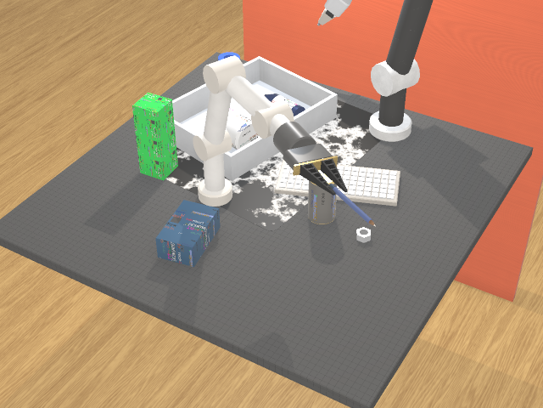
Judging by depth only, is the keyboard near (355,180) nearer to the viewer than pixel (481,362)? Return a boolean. true
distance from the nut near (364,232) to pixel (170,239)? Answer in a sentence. The distance of the nut near (364,232) from pixel (170,239) is about 0.45m.
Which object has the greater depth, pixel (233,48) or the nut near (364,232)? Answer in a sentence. Of pixel (233,48) and the nut near (364,232), the one sitting further away is pixel (233,48).
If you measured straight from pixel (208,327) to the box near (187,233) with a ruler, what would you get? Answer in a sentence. Going straight from pixel (208,327) to the box near (187,233) covers 0.24m.
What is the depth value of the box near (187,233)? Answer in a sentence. From the lens, the box near (187,233) is about 1.98m away.
